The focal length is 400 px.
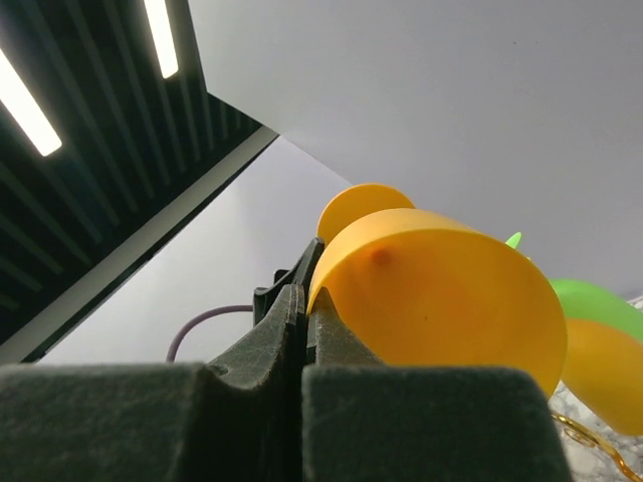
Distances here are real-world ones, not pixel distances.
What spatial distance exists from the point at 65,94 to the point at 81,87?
8.3 cm

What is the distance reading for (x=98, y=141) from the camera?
2.227m

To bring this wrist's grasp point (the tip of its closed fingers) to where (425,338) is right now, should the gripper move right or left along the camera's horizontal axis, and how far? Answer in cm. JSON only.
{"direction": "right", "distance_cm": 5.1}

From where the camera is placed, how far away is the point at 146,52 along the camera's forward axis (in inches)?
81.91

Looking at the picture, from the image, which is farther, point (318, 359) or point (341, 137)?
point (341, 137)

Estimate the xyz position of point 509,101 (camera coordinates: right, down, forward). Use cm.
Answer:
(31.5, -24.2, 66.4)

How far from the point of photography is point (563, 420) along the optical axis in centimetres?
45.1

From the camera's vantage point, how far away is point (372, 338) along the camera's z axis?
178mm

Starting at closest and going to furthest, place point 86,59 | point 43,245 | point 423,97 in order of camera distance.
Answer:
point 423,97
point 86,59
point 43,245

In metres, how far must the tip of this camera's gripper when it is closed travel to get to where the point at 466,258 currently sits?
0.066

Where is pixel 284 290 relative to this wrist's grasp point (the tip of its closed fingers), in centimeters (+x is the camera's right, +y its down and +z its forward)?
(-0.8, -0.3, -1.3)

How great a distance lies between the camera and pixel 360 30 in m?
0.730

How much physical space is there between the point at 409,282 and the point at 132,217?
121.28 inches

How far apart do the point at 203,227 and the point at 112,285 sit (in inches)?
83.05

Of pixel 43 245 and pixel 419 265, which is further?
pixel 43 245

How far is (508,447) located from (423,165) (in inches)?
35.98

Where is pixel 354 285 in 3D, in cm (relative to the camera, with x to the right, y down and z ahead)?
(1.3, 1.9, 18.1)

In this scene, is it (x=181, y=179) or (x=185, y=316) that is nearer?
(x=185, y=316)

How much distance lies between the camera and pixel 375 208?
267 mm

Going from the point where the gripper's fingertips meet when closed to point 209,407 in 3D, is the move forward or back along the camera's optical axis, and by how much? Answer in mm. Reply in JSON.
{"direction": "back", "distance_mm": 110}

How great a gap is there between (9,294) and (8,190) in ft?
2.727

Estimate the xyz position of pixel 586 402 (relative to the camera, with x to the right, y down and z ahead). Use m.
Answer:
(0.253, 0.153, 0.376)

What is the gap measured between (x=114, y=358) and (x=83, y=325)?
10.6cm

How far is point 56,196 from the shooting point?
226.0 centimetres

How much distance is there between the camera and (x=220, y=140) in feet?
10.162

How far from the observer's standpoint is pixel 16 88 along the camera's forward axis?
1.590 metres

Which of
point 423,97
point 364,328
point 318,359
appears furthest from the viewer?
point 423,97
